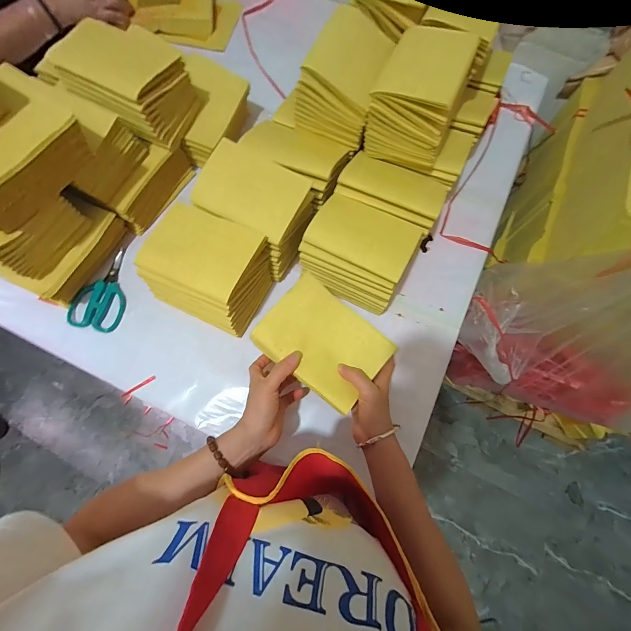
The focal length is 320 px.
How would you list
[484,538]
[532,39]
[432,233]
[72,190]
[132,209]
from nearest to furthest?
[72,190], [132,209], [432,233], [532,39], [484,538]

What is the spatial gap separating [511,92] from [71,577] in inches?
39.98

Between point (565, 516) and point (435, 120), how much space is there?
1.628 metres

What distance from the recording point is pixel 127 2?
2.340ft

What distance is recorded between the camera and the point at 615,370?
540 mm

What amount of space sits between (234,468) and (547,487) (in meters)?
1.487

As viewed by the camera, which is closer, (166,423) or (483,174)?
(483,174)

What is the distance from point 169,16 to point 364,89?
58.7cm

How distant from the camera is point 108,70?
0.558m

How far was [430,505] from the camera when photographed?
49.25 inches

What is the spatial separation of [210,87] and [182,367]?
1.894ft

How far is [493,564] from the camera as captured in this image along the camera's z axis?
1.281 metres

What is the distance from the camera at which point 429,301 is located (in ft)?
1.816

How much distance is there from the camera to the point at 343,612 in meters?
0.184

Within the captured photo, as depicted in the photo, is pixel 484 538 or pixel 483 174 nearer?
pixel 483 174

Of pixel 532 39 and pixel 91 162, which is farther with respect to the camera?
pixel 532 39

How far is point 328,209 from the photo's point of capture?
0.493m

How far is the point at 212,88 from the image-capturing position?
572mm

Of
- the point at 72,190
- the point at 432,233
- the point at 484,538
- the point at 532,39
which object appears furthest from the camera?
the point at 484,538

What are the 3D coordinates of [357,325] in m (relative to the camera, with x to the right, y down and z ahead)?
(0.056, 0.013, 0.419)

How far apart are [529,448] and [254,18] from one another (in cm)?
171.4

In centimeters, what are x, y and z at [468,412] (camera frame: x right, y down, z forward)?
(66.9, 42.4, 138.7)

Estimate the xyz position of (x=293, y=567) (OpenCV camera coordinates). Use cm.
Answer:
(-1.4, 16.1, 20.2)
